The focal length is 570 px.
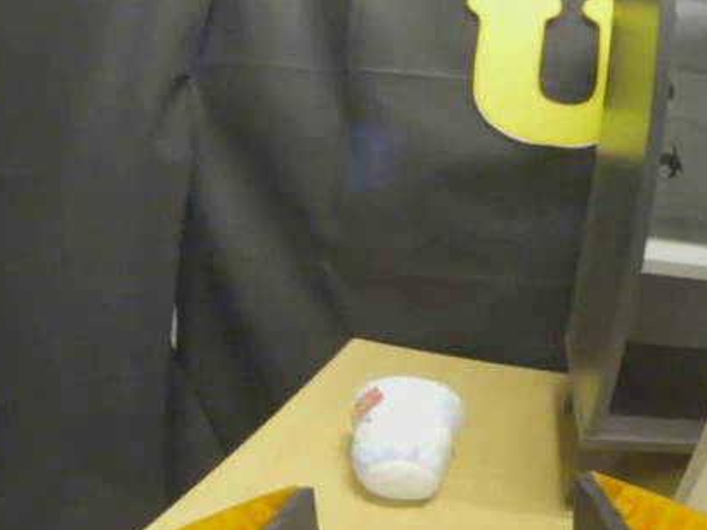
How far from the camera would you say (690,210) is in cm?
68.6

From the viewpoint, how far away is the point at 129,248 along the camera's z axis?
924mm

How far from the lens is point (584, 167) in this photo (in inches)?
33.95

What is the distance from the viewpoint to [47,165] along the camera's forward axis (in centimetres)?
75.3

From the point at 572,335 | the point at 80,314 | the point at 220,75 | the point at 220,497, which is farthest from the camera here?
the point at 220,75

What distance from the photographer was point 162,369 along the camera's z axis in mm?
1025

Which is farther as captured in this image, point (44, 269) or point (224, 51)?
point (224, 51)

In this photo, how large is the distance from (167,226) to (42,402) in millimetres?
433

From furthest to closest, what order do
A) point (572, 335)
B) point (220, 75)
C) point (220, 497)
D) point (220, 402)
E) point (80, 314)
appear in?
point (220, 402) > point (220, 75) > point (80, 314) > point (572, 335) > point (220, 497)

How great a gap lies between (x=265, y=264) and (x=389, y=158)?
33.1 cm

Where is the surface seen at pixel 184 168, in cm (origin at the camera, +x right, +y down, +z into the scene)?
(-32.6, -19.8, 100.4)

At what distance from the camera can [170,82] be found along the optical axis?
0.930m

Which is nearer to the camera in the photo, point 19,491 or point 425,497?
point 425,497

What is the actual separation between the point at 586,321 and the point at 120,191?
30.10 inches

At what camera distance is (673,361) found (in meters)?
0.676

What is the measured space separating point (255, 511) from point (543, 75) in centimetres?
91.4

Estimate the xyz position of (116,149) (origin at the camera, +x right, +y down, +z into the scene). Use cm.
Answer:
(-40.8, -20.8, 86.2)

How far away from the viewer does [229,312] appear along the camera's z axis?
1.113 metres

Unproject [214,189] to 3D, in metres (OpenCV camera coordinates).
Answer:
(-0.271, -0.158, 1.030)

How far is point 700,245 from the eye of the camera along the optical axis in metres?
0.551

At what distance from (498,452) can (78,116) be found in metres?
0.842

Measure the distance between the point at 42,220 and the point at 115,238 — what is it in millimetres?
152
